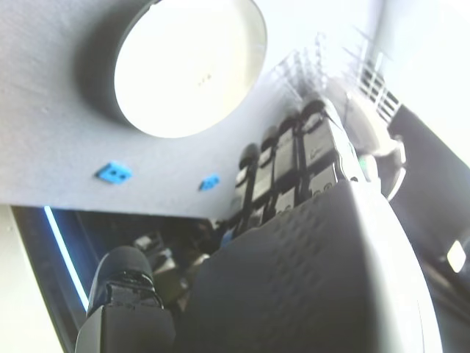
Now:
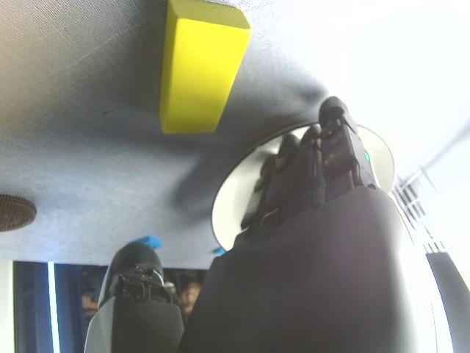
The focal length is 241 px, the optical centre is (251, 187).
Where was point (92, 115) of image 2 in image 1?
out of view
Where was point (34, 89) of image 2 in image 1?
out of view
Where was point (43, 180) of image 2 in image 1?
out of view
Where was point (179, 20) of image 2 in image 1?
out of view
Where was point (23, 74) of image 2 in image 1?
out of view
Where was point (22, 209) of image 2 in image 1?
out of view
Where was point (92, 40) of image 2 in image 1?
out of view
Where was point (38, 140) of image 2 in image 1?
out of view
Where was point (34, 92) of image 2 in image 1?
out of view
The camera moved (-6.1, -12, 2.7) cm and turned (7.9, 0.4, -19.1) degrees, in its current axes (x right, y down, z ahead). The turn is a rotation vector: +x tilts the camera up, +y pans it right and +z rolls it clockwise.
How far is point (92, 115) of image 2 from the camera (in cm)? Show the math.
Match in image 1: out of view, so can't triangulate
Estimated depth: about 12.7 cm
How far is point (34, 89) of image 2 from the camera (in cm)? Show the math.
Match in image 1: out of view, so can't triangulate
Estimated depth: about 10.6 cm
